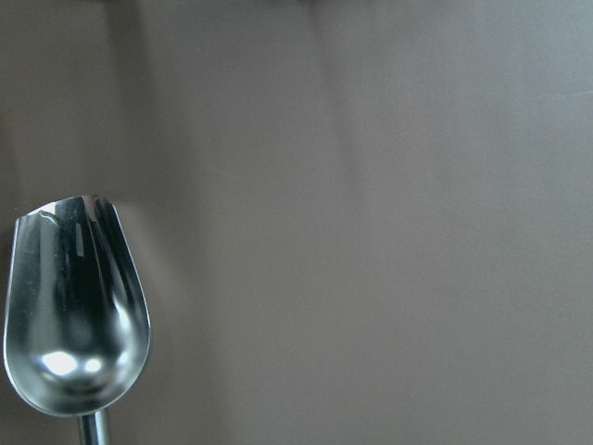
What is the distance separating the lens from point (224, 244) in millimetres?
327

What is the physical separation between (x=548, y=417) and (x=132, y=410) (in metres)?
0.329

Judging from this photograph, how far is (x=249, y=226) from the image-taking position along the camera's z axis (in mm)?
328

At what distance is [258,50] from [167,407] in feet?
0.921

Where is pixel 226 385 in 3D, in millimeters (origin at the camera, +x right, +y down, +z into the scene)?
(-55, 126, 330)

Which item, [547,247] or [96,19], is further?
[547,247]

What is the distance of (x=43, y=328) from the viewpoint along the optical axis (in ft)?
0.967

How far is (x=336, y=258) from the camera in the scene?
332mm

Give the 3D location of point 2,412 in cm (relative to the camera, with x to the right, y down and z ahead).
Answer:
(-22.3, 14.4, 32.1)

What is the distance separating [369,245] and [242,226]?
3.90 inches

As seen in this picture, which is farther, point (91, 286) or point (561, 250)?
point (561, 250)

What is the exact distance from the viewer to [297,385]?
333 mm

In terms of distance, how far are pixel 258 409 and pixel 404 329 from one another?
129 mm

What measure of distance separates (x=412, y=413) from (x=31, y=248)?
31.0 cm

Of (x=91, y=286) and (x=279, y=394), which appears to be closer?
(x=91, y=286)

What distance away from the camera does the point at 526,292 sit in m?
0.340

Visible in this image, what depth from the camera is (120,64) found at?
0.319m

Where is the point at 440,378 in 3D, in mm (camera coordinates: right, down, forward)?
(113, 125, 339)

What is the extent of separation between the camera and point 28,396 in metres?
0.276

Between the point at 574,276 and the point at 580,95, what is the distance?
0.472 ft

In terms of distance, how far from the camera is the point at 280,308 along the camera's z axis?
13.01 inches
